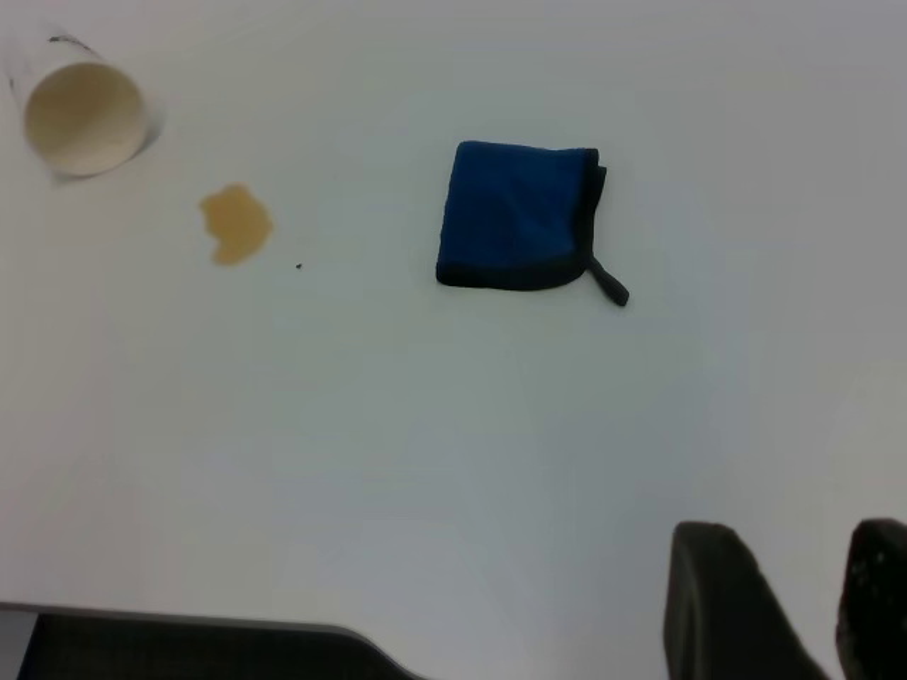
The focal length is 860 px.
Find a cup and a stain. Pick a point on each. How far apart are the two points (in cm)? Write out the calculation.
Cup: at (82, 109), depth ≈ 62.7 cm
Stain: at (237, 218), depth ≈ 61.9 cm
Gap in the image plane ≈ 13.8 cm
Depth gap = 62.7 - 61.9 = 0.8 cm
Distance = √(gap in the image plane² + depth gap²) = √(13.8² + 0.8²) = 13.8 cm
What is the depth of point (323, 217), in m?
0.62
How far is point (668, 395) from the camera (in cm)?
53.0
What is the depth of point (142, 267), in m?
0.60
